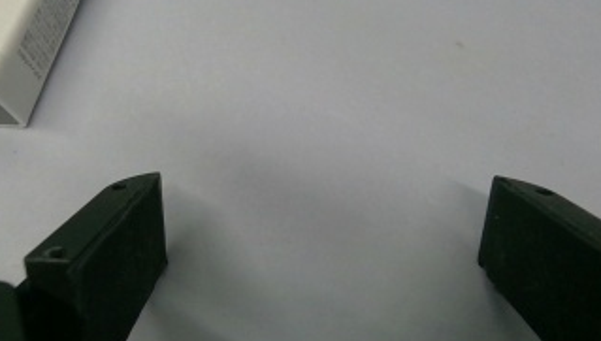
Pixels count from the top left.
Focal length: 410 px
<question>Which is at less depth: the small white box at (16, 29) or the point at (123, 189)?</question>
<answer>point at (123, 189)</answer>
